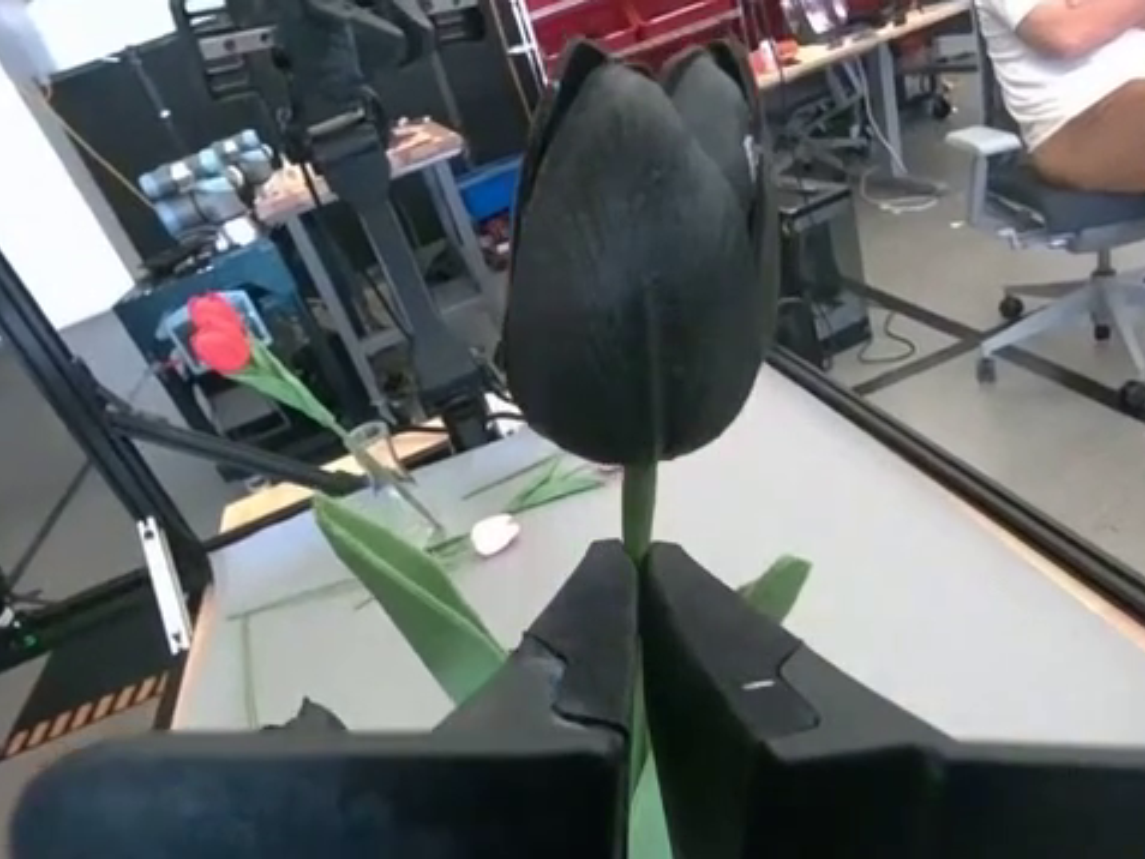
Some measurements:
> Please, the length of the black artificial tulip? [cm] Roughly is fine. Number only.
5
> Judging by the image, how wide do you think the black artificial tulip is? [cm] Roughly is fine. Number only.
3
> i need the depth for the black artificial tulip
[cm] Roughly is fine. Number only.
9
